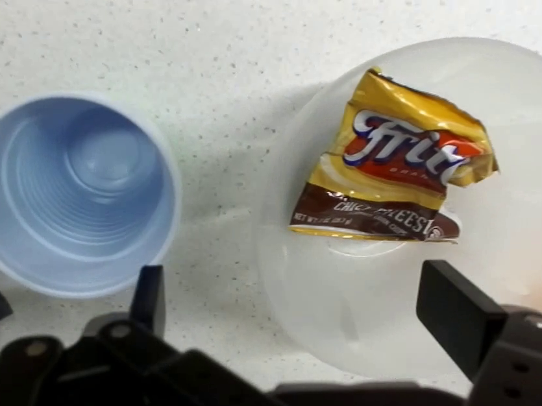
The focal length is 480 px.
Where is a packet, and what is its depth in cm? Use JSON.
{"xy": [410, 148], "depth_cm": 27.3}
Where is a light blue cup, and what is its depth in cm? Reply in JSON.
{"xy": [70, 189], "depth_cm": 28.6}
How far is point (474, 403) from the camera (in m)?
0.080
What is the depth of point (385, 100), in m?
0.255
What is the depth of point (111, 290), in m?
0.226
